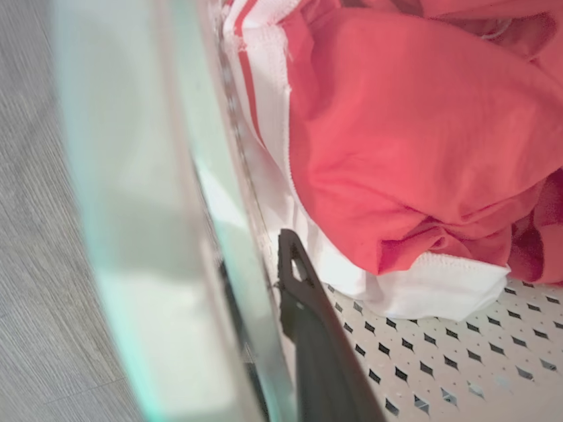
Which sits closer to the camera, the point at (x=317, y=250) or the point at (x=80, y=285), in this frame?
the point at (x=317, y=250)
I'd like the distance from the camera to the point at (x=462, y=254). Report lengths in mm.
about 168 mm
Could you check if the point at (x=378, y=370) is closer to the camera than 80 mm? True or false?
false
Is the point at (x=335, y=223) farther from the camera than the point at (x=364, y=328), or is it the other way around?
the point at (x=364, y=328)
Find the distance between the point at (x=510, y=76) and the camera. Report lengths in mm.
about 125 mm
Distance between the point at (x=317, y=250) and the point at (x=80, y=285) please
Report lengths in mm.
about 308 mm
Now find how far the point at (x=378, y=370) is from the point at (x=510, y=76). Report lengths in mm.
about 141 mm
